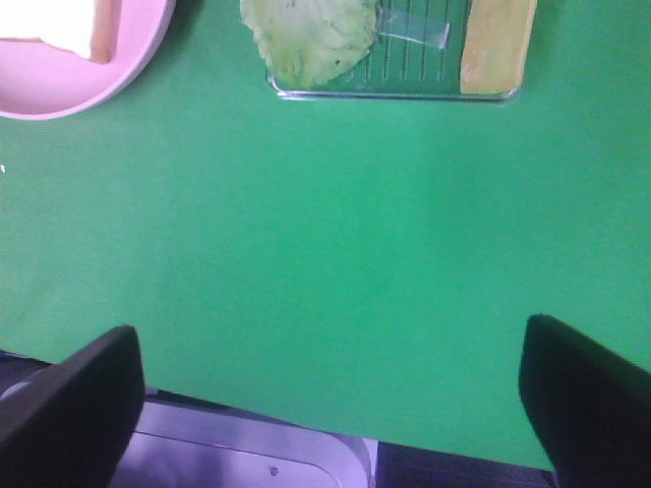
Q1. As the picture shows it, must the plate located at (x=48, y=81) be moved right or left so that it lines up with the unmoving gripper?
A1. right

Q2. What camera-frame translation would place the bread slice located at (x=77, y=25) exactly where the plate located at (x=48, y=81) is (left/right, up/down, forward/back)? Use millimeters.
A2. left by 33, down by 27, forward by 28

